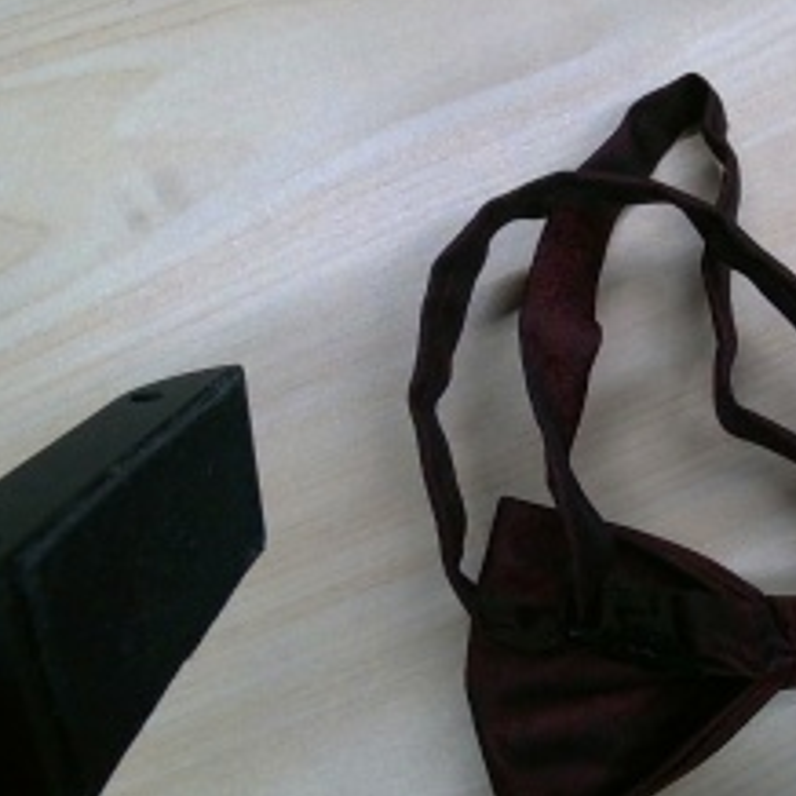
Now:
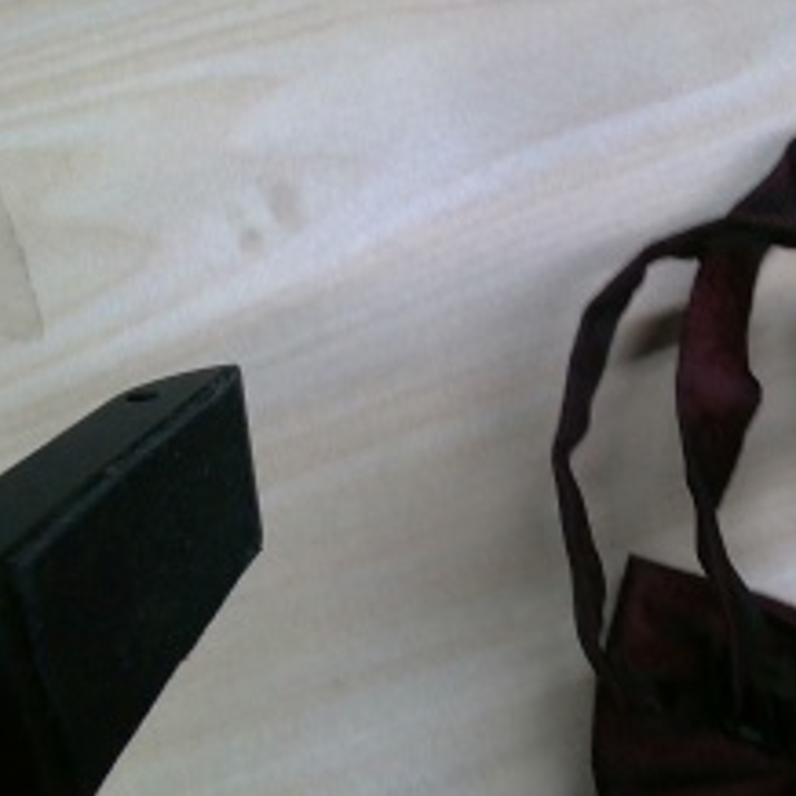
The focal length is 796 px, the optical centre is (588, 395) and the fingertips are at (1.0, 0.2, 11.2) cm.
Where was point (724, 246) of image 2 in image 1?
[570, 203]
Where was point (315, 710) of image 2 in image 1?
[216, 655]
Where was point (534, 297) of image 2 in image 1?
[406, 263]
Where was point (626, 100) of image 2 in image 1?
[486, 78]
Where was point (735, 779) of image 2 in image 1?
[597, 690]
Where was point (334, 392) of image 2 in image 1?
[221, 359]
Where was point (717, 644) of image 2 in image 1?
[568, 567]
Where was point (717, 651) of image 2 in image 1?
[567, 573]
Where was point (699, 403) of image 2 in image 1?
[542, 346]
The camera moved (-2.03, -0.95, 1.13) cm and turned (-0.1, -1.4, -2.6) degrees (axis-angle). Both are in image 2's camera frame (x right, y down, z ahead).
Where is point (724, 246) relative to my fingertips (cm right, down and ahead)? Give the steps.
Same point in image 1: (570, 203)
Lens distortion: small
With the camera's turn undone = (570, 203) rotated by (0.1, 1.4, 2.6) degrees = (598, 201)
Disparity in x = 598 − 724 = -126 px
Pixels from centre = 598 − 588 = 10 px
Depth = (focal length × move right − pixels from centre × move ahead) ÷ disparity = (796 × (-2.03) − 10 × 1.13) ÷ (-126) = (-1615.88 − 11.3) ÷ (-126) = -1627.18 ÷ (-126) = 12.9 cm
Right of the camera = (x − centre x) × depth ÷ focal length = (724 − 588) × 12.9 ÷ 796 = 2.2 cm
Down from the camera = (y − centre y) × depth ÷ focal length = (246 − 395) × 12.9 ÷ 796 = -2.4 cm
From the fingertips = (right, down, depth) − fingertips = (2.2, -2.4, 12.9) − (1.0, 0.2, 11.2) = (1.2, -2.6, 1.7) cm
Would closing now pinch that exact spot? no
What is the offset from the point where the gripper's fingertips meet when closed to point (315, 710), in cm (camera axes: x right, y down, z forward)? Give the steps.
Same point in image 1: (216, 655)
Lens distortion: small
With the camera's turn undone = (216, 655) rotated by (0.1, 1.4, 2.6) degrees = (228, 634)
Disparity in x = 228 − 315 = -87 px
Pixels from centre = 228 − 588 = -360 px
Depth = (focal length × move right − pixels from centre × move ahead) ÷ disparity = (796 × (-2.03) − (-360) × 1.13) ÷ (-87) = (-1615.88 − (-406.8)) ÷ (-87) = -1209.08 ÷ (-87) = 13.9 cm
Right of the camera = (x − centre x) × depth ÷ focal length = (315 − 588) × 13.9 ÷ 796 = -4.8 cm
Down from the camera = (y − centre y) × depth ÷ focal length = (710 − 395) × 13.9 ÷ 796 = 5.5 cm
From the fingertips = (right, down, depth) − fingertips = (-4.8, 5.5, 13.9) − (1.0, 0.2, 11.2) = (-5.8, 5.3, 2.7) cm
Would closing now pinch that exact spot? no
